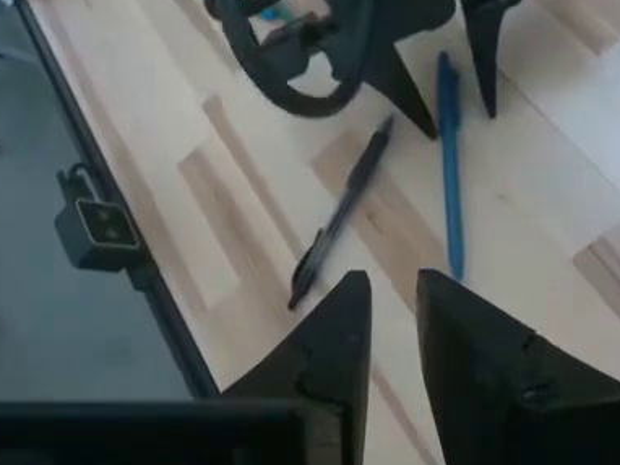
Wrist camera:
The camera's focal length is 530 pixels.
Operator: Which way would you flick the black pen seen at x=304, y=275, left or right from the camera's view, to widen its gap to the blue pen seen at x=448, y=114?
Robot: left
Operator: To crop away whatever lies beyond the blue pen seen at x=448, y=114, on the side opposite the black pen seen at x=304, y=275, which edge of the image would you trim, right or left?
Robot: right
